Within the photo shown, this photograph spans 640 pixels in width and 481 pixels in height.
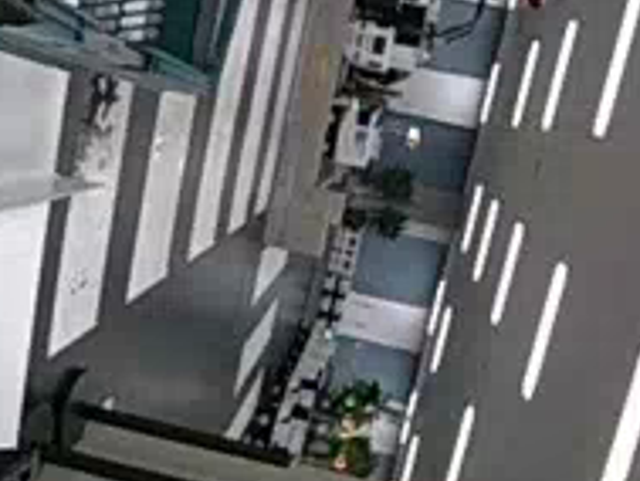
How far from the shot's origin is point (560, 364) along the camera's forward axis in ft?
19.224

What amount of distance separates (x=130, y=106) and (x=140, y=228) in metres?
0.647

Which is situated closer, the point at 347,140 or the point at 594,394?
the point at 594,394

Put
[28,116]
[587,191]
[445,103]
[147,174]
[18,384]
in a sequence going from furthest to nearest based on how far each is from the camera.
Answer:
[445,103]
[587,191]
[147,174]
[18,384]
[28,116]

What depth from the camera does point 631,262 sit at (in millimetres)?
4869

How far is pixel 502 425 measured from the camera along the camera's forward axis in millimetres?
7297

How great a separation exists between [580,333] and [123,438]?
3665 mm

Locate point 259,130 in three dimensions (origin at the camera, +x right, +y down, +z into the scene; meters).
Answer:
(-0.450, -0.814, 5.426)

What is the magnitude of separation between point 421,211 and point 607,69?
8.866 meters

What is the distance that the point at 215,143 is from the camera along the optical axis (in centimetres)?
422.1

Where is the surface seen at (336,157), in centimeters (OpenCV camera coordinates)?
(21.3, -104.6, 925.8)

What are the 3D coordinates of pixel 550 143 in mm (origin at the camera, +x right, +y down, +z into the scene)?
(2556, -1075, 8161)

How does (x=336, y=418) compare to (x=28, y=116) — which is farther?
(x=336, y=418)

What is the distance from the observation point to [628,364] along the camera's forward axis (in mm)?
4500

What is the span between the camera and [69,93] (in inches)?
89.26

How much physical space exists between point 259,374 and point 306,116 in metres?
3.491

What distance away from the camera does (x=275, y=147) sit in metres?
6.290

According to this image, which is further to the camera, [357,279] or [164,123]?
[357,279]

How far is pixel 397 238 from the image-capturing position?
51.496ft

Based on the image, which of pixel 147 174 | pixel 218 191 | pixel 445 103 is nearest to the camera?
pixel 147 174

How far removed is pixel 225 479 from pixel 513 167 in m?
7.966

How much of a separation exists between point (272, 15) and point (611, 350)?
10.372ft

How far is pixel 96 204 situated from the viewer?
2704mm
